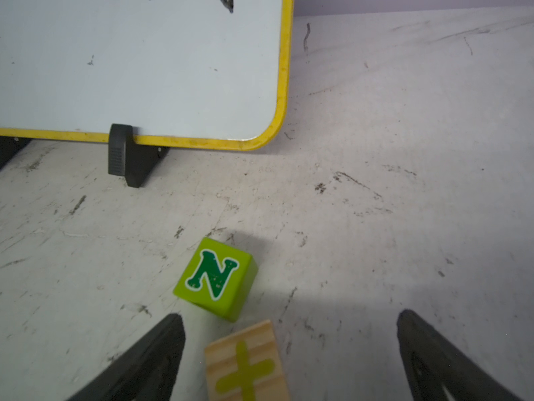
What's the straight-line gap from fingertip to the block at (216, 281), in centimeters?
roughly 3.8 cm
